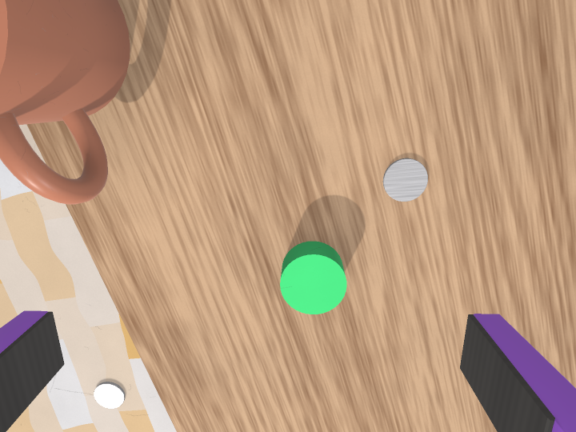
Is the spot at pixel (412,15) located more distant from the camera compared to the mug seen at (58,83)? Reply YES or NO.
YES.
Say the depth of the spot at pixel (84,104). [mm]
167 mm.
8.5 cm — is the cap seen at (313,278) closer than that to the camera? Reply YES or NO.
NO.
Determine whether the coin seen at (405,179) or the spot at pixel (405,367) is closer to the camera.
The coin seen at (405,179).
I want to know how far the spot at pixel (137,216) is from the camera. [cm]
20.5 cm.
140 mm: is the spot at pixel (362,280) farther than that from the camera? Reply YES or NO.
YES.
